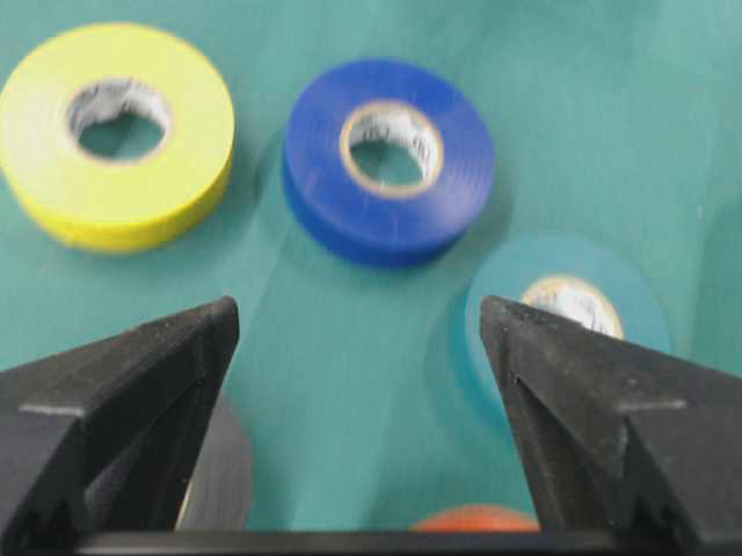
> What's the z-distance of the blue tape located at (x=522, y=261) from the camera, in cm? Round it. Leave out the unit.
26
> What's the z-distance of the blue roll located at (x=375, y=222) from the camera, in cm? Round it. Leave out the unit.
25
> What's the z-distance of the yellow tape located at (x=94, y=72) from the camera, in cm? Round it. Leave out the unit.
25
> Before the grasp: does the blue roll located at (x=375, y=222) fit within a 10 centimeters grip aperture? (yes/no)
Yes
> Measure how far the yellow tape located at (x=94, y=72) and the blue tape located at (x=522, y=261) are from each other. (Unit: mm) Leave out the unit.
158
